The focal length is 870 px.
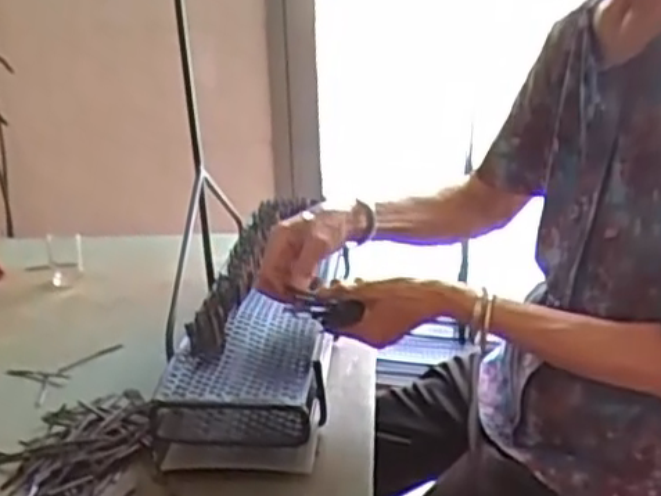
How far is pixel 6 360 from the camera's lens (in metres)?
1.07

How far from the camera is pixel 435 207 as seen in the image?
3.545ft

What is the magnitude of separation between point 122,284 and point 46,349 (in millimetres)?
292

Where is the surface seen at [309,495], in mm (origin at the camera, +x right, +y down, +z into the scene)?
(-19, 226, 791)

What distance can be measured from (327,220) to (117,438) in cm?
32.3

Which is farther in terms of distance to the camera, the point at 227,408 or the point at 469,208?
the point at 469,208

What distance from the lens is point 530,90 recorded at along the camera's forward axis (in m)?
1.07

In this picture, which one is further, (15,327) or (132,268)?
(132,268)

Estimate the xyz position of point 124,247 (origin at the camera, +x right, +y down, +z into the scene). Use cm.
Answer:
(-35.6, -0.1, 147.6)

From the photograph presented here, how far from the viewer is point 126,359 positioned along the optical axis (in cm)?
111.5

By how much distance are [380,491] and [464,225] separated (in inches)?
14.42

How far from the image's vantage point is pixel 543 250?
0.98 metres

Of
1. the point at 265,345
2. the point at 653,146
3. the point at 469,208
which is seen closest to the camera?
the point at 653,146

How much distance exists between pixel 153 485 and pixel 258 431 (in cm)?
11.5

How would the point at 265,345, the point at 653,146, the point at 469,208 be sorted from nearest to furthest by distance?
the point at 653,146 → the point at 265,345 → the point at 469,208

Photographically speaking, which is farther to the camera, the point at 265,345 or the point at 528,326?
the point at 265,345

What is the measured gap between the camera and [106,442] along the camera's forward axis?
848 millimetres

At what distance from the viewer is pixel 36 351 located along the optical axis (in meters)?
1.10

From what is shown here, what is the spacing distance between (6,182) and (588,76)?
1620mm

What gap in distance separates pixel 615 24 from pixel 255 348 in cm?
48.6

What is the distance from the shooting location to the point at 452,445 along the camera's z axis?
111.7 cm

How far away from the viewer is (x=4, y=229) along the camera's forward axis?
7.448 feet

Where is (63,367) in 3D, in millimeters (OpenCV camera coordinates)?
(-340, 152, 1075)
